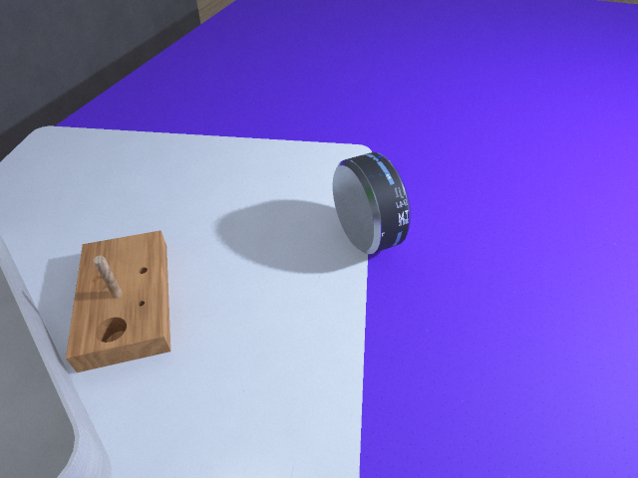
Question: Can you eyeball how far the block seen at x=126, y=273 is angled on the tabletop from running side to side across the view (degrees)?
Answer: 75

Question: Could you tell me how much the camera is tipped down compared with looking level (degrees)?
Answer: 45

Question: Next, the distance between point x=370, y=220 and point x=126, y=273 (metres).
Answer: 0.20

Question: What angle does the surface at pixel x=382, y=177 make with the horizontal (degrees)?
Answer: 21

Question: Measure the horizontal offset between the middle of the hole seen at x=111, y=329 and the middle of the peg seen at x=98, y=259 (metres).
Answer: 0.03

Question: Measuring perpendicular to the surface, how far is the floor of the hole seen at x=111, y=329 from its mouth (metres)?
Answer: 0.02

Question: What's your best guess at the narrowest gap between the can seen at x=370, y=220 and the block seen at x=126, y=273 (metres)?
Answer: 0.16

